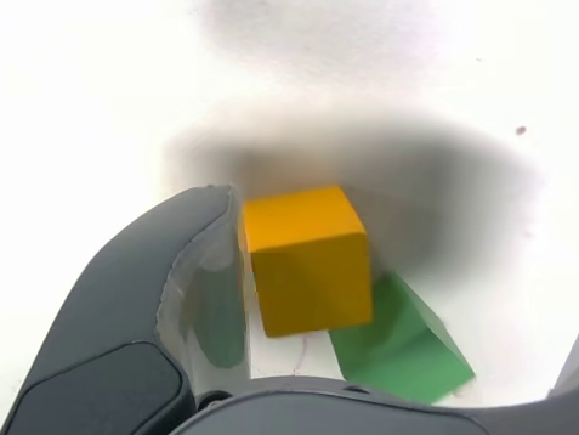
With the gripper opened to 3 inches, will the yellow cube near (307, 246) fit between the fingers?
yes

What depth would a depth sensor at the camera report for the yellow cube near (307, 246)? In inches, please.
approx. 6.2 inches

